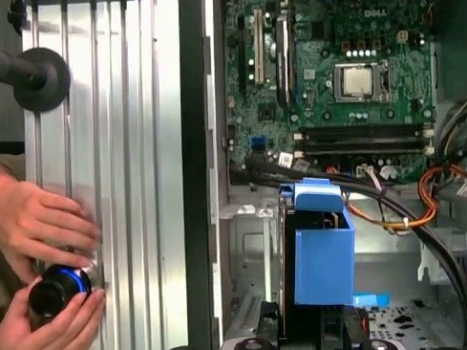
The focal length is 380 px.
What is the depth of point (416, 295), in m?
0.46
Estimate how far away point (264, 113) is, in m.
0.45
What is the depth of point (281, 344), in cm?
13.0
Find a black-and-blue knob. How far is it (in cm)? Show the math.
Location: (59, 289)
Edge pixels: (42, 274), (64, 308)
Apparent size = sqrt((64 - 42)^2 + (308 - 274)^2) = 40 px
Actual size: about 5.0 cm
Distance = focal length * actual size / apparent size = 380 * 5.0 / 40 = 47.5 cm
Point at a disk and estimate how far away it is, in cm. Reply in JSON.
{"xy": [323, 254], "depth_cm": 12.3}
